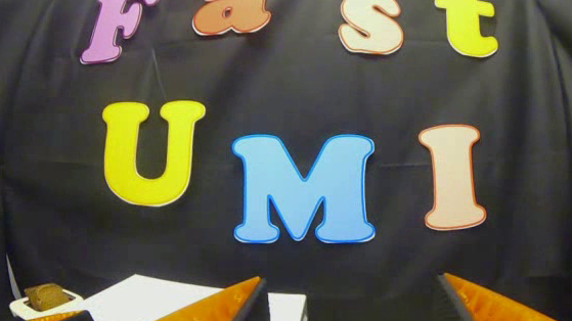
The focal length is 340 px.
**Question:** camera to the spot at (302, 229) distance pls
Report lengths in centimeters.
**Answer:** 76.8

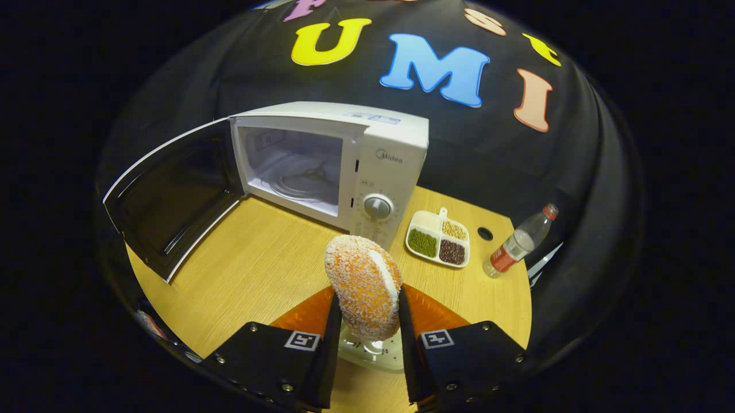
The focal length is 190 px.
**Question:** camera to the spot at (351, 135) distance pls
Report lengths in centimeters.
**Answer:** 22.2

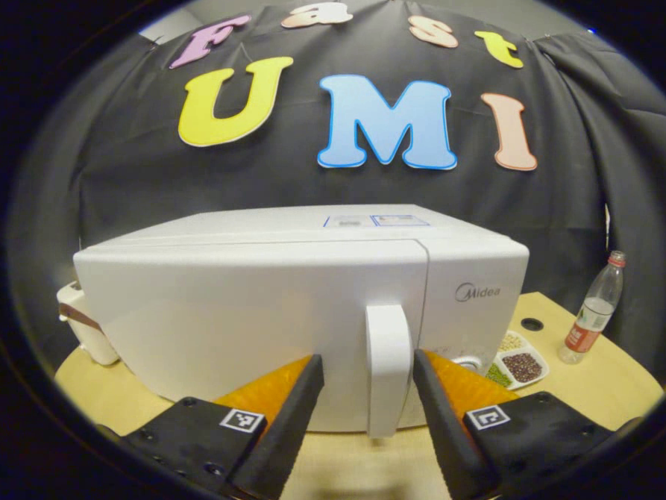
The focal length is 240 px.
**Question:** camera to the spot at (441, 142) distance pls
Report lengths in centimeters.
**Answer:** 49.1

